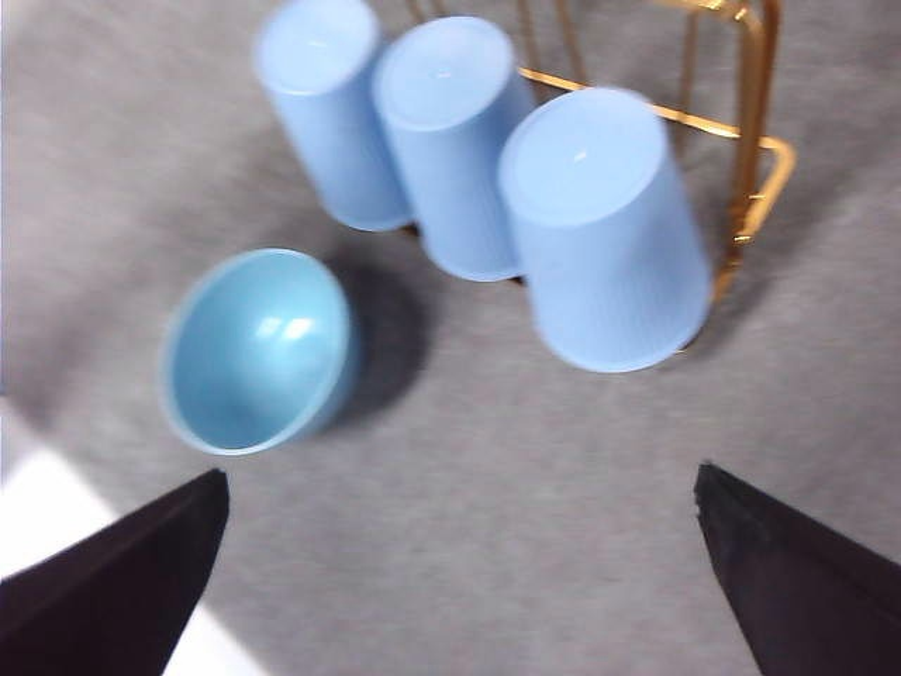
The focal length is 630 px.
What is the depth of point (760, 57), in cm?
20.2
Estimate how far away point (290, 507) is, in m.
0.38
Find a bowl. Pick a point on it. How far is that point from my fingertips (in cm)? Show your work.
Where the fingertips would meet: at (466, 488), depth ≈ 12.3 cm
Bowl: at (256, 351), depth ≈ 40.8 cm
Ahead = object depth - fingertip depth = 40.8 - 12.3 = 28.5 cm
Right of the fingertips ≈ -13.2 cm
Down from the fingertips ≈ -2.0 cm
Total distance = sqrt(ahead^2 + right^2 + down^2) = sqrt(28.5^2 + (-13.2)^2 + (-2.0)^2) = 31.5 cm
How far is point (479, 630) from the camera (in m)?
0.33
